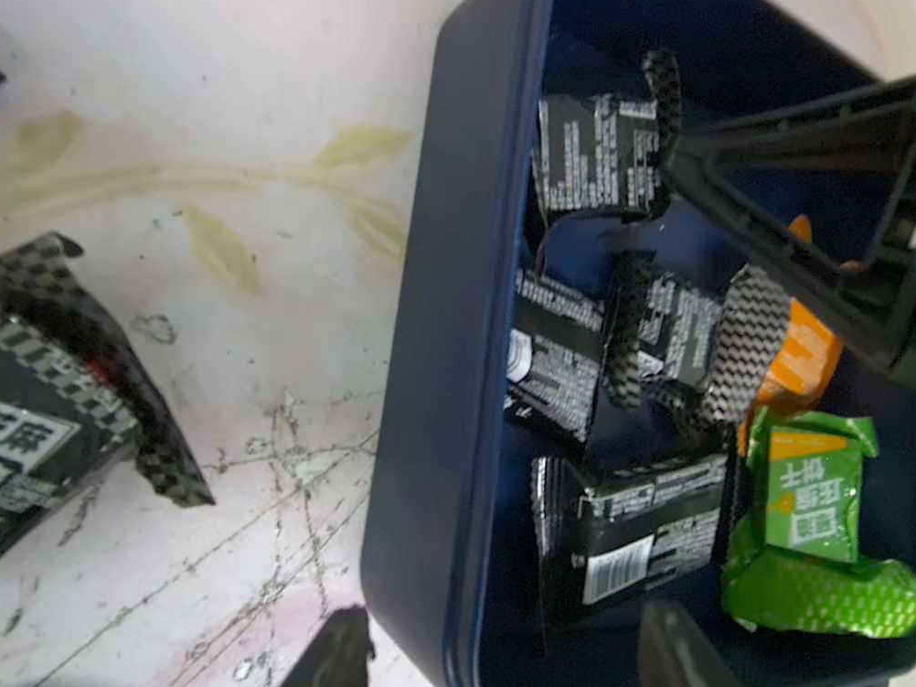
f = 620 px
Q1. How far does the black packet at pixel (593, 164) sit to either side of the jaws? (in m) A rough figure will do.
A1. 0.03 metres to the right or so.

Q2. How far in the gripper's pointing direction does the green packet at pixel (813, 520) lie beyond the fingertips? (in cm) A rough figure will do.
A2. It's 10 centimetres.

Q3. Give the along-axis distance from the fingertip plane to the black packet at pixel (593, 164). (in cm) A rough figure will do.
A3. Around 12 centimetres to go.

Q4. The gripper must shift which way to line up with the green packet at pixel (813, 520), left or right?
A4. My answer: right.

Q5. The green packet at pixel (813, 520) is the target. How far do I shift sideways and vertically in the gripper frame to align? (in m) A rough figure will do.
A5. The gripper should go 0.11 metres to the right and 0.08 metres down.

